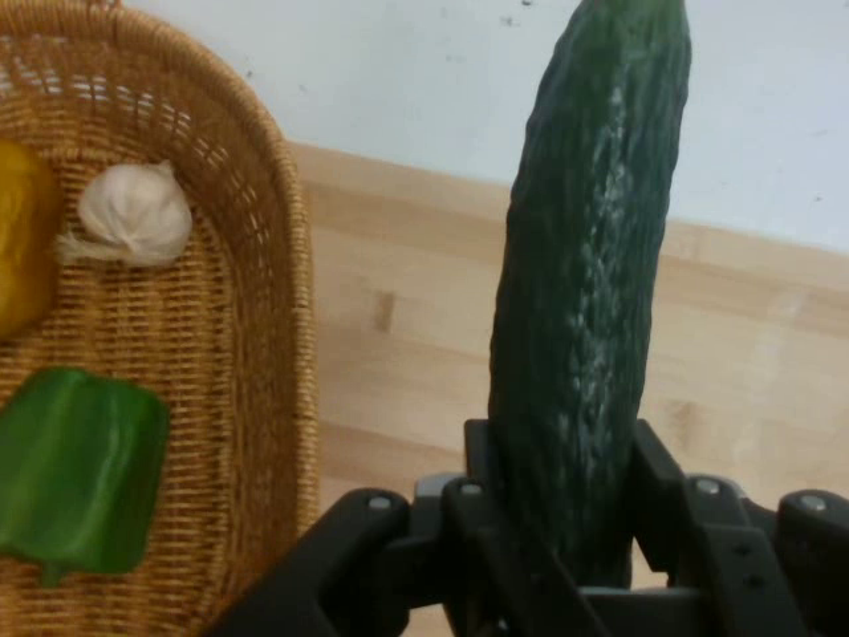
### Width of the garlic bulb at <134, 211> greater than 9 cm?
Nope

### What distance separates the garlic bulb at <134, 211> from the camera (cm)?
36.3 cm

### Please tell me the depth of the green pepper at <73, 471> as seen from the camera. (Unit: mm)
323 mm

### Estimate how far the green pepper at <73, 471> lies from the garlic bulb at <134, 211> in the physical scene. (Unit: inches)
4.6 in

